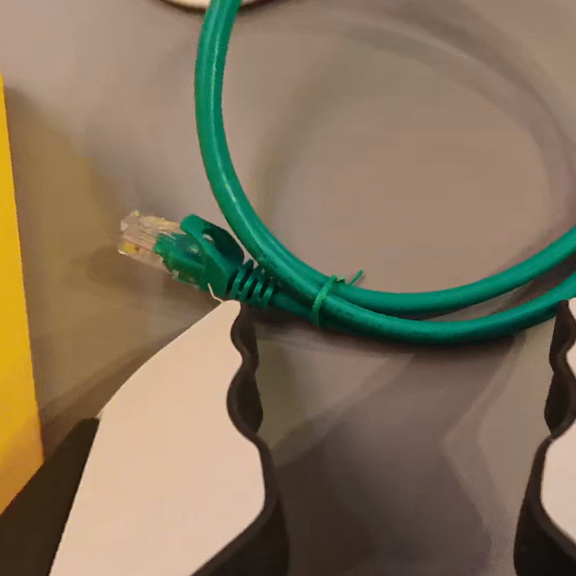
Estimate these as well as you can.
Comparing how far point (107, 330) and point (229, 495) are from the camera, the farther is point (107, 330).
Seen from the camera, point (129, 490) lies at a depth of 8 cm.
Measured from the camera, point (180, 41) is 18 cm away.
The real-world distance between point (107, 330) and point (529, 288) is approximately 12 cm.
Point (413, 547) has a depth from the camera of 13 cm.
